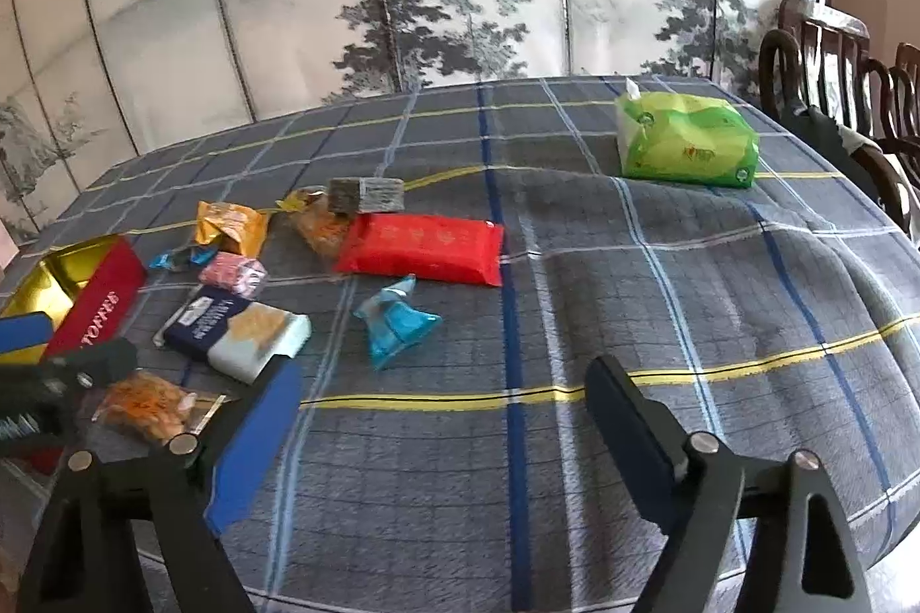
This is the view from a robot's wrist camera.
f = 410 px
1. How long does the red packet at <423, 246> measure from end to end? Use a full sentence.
Along its longest axis, the red packet at <423, 246> measures 0.110 m.
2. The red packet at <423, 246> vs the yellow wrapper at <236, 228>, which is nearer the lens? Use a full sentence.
The nearer to the camera, of the red packet at <423, 246> and the yellow wrapper at <236, 228>, is the red packet.
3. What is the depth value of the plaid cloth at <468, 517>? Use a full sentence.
The plaid cloth at <468, 517> sits 0.145 m from the camera.
